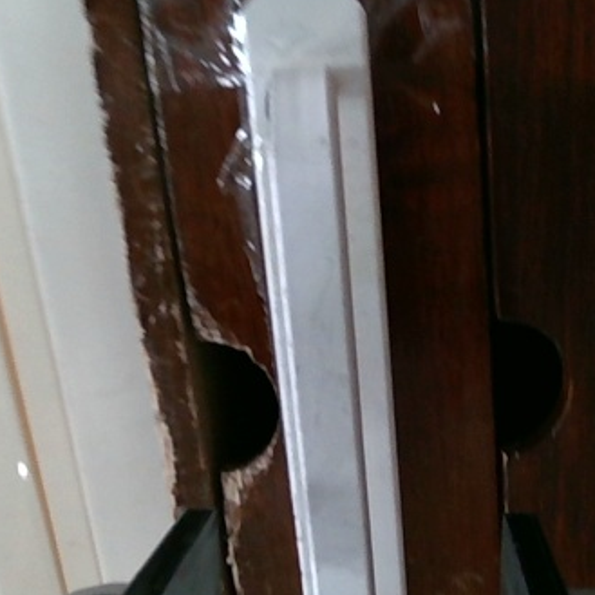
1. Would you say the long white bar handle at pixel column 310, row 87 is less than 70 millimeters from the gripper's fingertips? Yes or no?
No
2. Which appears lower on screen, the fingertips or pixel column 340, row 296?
The fingertips
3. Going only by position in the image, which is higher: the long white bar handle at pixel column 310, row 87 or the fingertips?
The long white bar handle at pixel column 310, row 87
